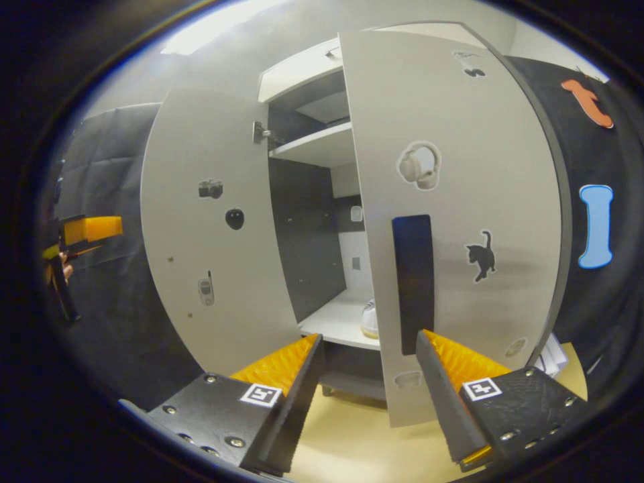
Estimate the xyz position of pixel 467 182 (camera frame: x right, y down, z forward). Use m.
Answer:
(0.155, -0.076, 0.188)

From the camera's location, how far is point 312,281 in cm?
53.4

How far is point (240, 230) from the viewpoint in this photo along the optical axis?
36.0cm

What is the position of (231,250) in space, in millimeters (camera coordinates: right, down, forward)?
(-154, 16, 342)

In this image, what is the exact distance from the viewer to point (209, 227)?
12.12 inches

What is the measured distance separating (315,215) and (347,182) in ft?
0.55

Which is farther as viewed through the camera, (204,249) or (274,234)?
(274,234)

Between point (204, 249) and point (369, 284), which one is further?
point (369, 284)

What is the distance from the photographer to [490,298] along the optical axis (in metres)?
0.19

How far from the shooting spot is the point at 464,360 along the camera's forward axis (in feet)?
0.26

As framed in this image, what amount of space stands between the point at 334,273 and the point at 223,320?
384 millimetres

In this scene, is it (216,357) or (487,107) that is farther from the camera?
(216,357)

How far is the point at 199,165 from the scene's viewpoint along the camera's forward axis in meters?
0.28

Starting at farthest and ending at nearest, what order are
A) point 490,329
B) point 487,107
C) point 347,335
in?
point 347,335
point 490,329
point 487,107

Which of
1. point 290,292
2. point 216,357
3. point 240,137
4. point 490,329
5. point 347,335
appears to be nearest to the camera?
point 490,329

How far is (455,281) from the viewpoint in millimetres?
208

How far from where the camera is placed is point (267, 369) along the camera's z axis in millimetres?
94

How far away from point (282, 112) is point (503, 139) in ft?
1.55

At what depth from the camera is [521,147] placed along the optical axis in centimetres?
14.7

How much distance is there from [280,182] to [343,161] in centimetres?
19.5

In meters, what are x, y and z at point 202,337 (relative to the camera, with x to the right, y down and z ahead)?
(-0.199, 0.165, 0.270)

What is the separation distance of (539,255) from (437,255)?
0.468ft

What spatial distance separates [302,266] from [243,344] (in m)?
0.25
